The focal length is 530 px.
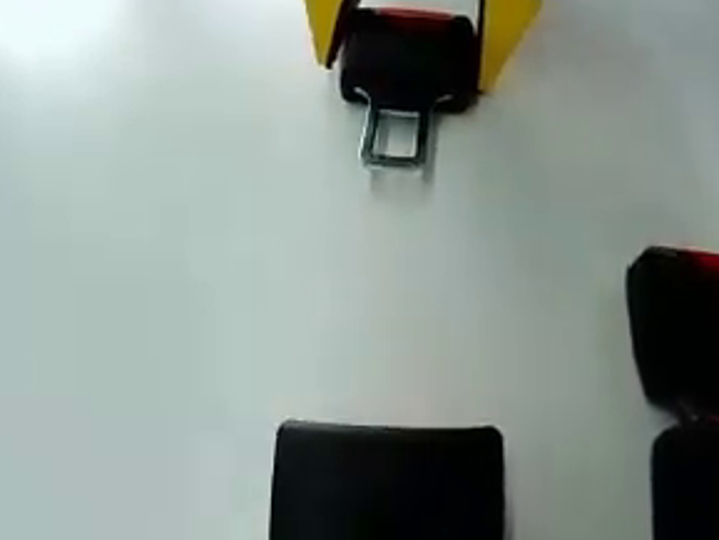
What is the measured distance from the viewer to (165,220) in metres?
0.183

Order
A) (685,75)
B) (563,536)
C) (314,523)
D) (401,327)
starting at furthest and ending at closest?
(685,75) > (401,327) > (563,536) > (314,523)

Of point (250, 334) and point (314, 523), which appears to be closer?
point (314, 523)

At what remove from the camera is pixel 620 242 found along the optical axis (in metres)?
0.167

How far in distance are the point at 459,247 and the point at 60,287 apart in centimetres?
14.0

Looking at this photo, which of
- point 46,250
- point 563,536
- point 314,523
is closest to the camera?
point 314,523

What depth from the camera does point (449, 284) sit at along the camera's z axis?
0.523ft

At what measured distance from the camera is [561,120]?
0.657 feet

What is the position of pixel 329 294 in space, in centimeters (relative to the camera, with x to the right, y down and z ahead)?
(-0.9, 0.7, 16.0)

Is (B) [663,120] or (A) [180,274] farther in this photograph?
(B) [663,120]

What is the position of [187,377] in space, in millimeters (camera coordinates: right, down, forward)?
(-51, 30, 148)

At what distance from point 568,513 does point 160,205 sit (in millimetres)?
171

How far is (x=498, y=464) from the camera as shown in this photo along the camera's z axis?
0.319 feet

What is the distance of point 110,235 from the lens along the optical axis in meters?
0.182

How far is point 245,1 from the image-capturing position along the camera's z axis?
0.891 ft

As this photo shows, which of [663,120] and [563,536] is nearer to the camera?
[563,536]

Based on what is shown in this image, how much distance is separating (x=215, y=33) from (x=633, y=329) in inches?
9.39

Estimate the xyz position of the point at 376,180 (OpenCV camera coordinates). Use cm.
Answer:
(0.6, -3.2, 18.4)

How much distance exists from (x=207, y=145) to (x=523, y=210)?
121 mm

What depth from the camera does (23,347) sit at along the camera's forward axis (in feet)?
0.527

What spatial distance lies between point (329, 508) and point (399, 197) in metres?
0.113

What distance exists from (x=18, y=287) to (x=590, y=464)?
208 mm

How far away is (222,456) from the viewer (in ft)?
0.442
